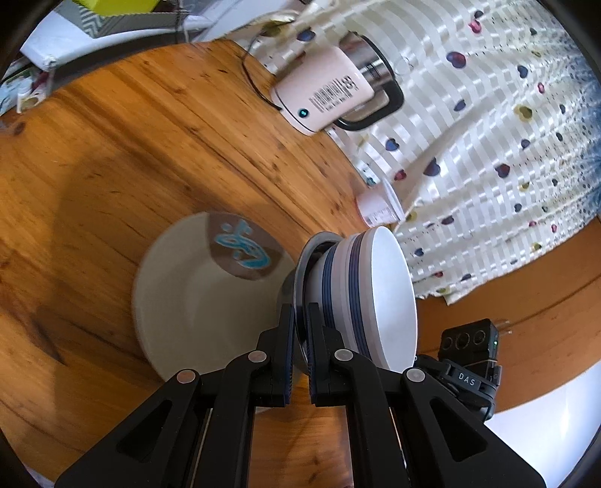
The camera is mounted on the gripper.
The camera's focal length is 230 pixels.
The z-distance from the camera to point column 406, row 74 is 38 centimetres.
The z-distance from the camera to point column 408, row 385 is 6 centimetres.
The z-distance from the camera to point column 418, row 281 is 106 centimetres.
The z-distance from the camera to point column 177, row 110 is 20 centimetres.
